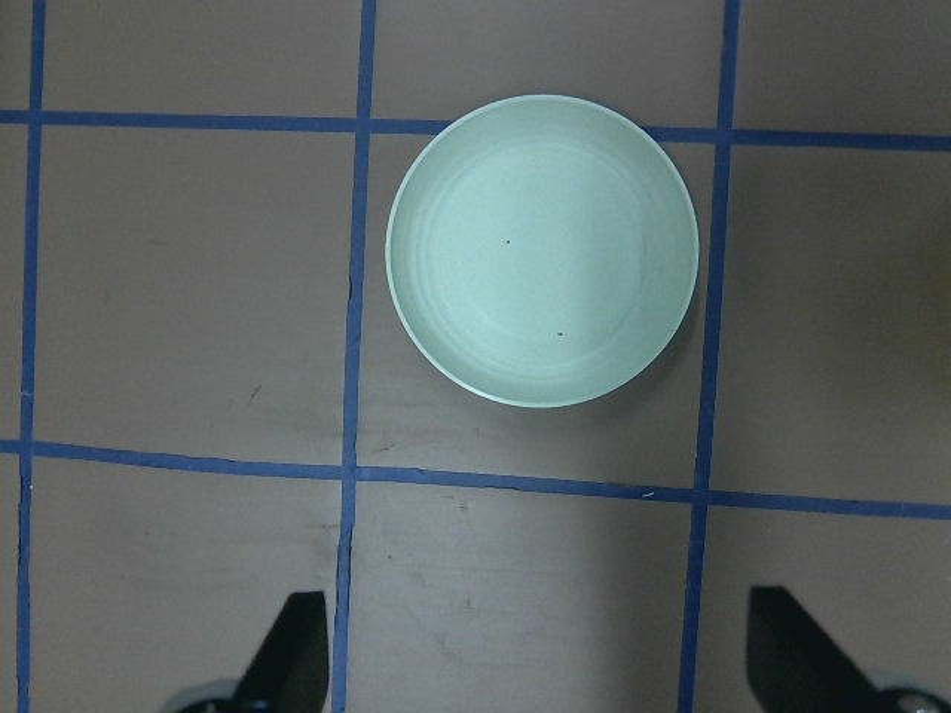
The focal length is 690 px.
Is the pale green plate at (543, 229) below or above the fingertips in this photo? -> Above
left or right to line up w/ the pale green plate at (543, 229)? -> Right
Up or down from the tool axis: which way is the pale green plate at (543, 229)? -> Up
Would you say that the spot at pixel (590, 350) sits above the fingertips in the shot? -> Yes
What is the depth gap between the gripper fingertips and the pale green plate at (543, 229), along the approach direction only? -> 31.3 cm
